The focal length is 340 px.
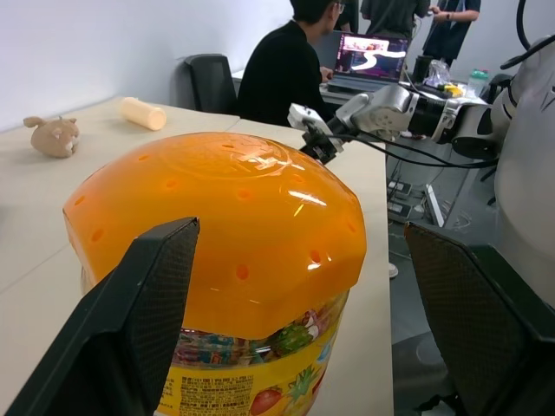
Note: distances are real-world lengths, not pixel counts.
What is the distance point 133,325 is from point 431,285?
0.233 ft

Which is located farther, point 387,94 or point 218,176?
point 387,94

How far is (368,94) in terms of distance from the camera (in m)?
0.48

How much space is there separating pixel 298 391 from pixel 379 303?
9.67 inches

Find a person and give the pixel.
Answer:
[286, 69]

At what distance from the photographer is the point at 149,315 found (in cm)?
6.6

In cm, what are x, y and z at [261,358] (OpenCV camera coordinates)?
(-0.6, 6.0, 13.7)

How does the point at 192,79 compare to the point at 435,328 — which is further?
the point at 192,79

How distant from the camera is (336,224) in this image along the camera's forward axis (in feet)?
0.49

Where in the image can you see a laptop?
(368, 60)

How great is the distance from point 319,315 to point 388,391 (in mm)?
212

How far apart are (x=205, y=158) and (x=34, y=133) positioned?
576mm

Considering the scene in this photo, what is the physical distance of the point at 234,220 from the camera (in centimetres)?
12.5

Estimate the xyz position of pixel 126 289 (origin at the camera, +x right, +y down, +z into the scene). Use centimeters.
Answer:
(-2.8, 1.5, 6.3)

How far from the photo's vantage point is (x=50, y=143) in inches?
22.93

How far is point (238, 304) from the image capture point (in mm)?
118

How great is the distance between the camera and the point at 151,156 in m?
0.16

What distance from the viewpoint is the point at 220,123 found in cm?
82.8

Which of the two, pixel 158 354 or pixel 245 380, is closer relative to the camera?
pixel 158 354
